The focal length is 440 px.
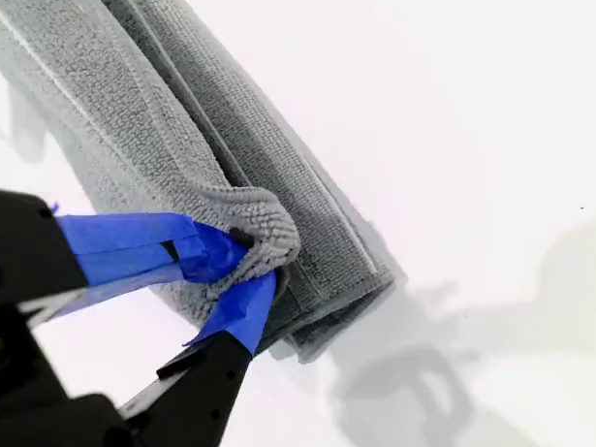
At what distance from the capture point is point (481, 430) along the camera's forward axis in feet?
0.530

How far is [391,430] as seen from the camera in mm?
179

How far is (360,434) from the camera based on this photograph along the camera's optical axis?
0.187 metres

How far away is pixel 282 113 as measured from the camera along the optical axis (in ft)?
0.558

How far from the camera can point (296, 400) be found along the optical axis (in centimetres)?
19.8

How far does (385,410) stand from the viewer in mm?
179

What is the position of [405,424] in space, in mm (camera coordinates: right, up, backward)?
(43, -80, -176)

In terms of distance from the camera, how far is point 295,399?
198mm

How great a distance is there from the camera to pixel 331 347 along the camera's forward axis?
7.23 inches

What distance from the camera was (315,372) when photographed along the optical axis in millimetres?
190

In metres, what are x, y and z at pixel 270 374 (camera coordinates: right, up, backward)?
(-0.012, -0.070, -0.202)

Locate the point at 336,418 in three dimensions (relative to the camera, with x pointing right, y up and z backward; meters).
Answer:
(0.017, -0.084, -0.190)
